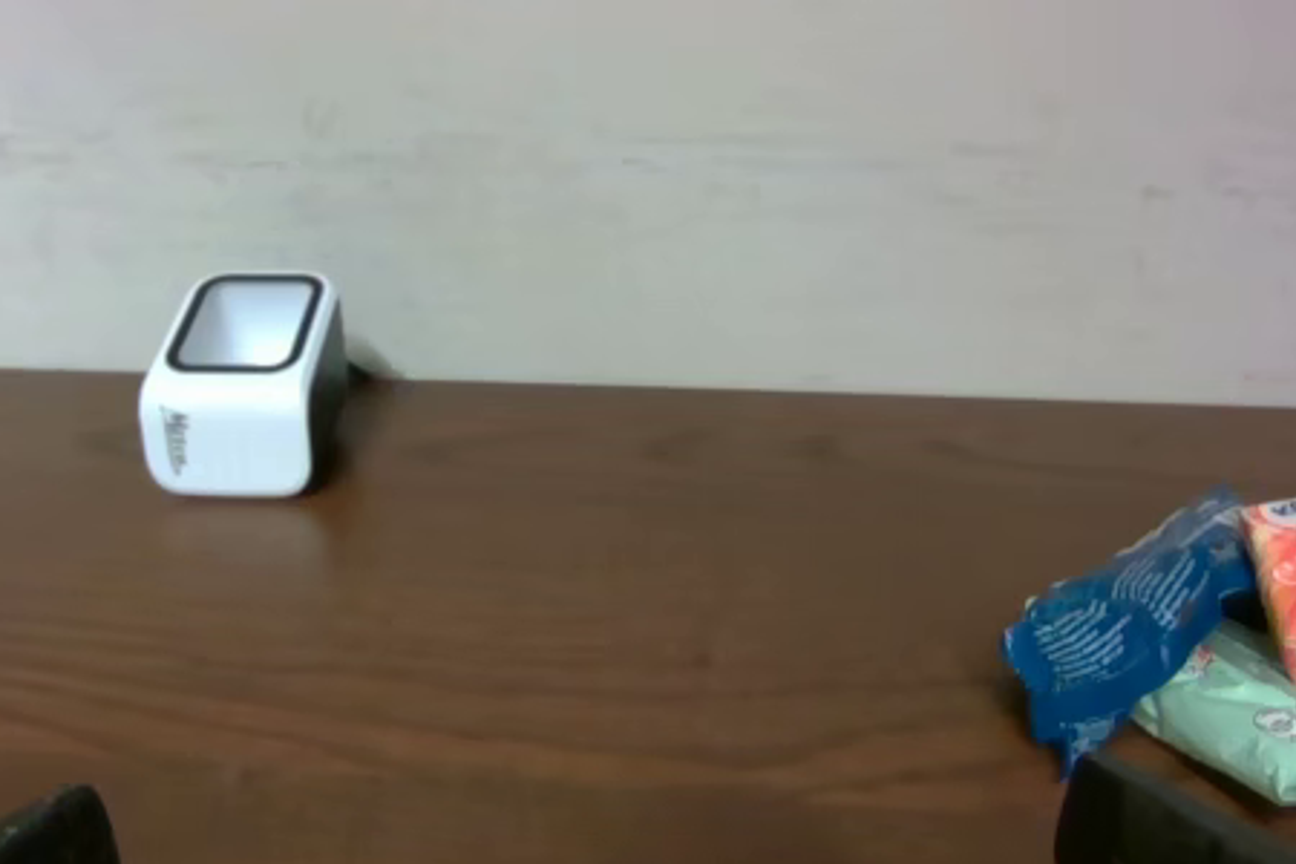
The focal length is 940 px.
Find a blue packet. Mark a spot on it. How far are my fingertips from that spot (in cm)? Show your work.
Where the fingertips would meet: pixel (565, 857), depth: about 9.5 cm
Blue packet: pixel (1110, 632), depth: about 31.7 cm
Forward = object depth - fingertip depth = 31.7 - 9.5 = 22.2 cm
Right of the fingertips: about 18.5 cm
Down from the fingertips: about 0.5 cm
Straight-line distance = sqrt(forward^2 + right^2 + down^2) = sqrt(22.2^2 + 18.5^2 + 0.5^2) = 28.9 cm
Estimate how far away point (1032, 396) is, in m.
0.594
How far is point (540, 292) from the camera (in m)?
0.577
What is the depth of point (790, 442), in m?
0.541
